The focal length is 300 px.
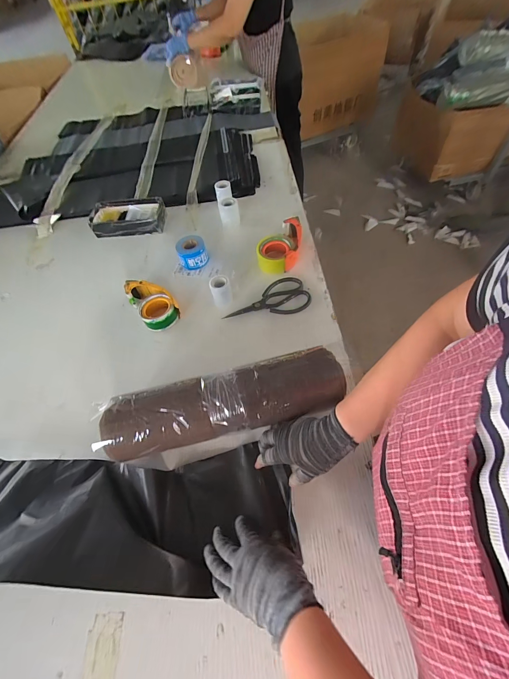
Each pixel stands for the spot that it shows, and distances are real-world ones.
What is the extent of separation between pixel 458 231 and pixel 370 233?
0.57 m

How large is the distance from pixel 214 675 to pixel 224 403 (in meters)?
0.35

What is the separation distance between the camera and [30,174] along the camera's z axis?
1.18 metres

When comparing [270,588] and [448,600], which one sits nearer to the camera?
[448,600]

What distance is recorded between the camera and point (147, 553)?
42.5 cm

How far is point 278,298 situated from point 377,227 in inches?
73.35

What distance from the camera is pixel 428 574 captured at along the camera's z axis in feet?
0.72

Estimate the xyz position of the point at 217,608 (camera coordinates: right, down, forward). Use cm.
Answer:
(-5.3, 38.4, 42.5)

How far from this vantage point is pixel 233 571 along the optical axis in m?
0.39

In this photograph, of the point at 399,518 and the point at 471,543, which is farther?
the point at 399,518

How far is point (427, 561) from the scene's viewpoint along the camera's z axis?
8.85 inches

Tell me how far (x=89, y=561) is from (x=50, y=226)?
1.01 meters

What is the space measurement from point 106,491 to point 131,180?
1.03 m

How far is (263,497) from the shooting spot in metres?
0.49

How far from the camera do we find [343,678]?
27.1cm

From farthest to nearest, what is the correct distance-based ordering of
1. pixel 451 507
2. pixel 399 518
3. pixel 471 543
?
pixel 399 518 → pixel 451 507 → pixel 471 543

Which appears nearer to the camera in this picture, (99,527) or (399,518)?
(399,518)

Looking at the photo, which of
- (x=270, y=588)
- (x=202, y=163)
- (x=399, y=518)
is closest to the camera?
(x=399, y=518)

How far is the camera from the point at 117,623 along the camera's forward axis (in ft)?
1.40

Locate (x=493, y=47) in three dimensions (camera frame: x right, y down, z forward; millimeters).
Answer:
(1240, -1510, 1540)

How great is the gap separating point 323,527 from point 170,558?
235mm

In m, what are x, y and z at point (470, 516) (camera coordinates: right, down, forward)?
(0.136, 0.112, 0.187)

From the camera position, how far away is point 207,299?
2.499ft
